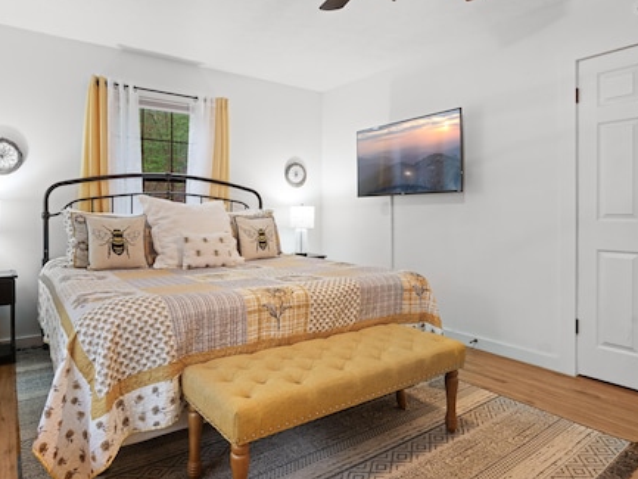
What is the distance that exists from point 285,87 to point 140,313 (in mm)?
3704

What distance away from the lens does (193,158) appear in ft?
12.9

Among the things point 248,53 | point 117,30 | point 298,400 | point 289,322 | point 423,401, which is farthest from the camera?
point 248,53

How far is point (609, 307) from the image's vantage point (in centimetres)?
292

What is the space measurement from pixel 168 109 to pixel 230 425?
3.25 meters

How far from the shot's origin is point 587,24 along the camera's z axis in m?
2.87

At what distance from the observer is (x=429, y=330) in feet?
8.70

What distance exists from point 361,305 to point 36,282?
2.68m

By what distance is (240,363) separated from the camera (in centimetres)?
175

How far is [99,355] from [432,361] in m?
1.44

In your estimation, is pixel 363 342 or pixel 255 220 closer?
pixel 363 342

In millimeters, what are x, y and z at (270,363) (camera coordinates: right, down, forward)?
(-214, 517, 1766)

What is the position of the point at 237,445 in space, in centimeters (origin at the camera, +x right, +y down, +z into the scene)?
(-28, 69, 141)

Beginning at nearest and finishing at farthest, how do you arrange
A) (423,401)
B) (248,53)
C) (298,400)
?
(298,400), (423,401), (248,53)

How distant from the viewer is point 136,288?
203cm

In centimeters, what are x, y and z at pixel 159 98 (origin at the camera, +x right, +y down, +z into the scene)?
(-153, -135, 371)

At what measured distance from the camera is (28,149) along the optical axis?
311cm

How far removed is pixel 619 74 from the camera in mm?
2774

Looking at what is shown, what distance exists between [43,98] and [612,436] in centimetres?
438

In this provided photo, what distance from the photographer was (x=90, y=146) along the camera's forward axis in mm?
3267

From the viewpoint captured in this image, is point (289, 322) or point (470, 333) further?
point (470, 333)

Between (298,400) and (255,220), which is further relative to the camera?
(255,220)

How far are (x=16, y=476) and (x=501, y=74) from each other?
3912 millimetres
